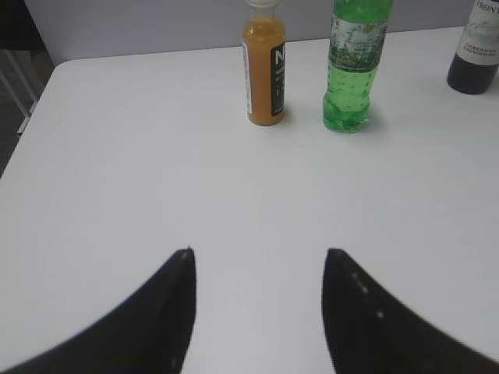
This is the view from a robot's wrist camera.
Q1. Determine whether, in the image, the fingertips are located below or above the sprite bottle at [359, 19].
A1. Below

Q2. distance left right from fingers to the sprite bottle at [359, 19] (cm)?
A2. Right: 10.1cm

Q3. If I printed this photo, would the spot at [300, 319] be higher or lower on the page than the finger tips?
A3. Lower

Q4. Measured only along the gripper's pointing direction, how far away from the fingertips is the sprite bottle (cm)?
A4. Approx. 30.5cm

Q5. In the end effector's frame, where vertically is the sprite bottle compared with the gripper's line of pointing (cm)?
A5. Up: 8.4cm

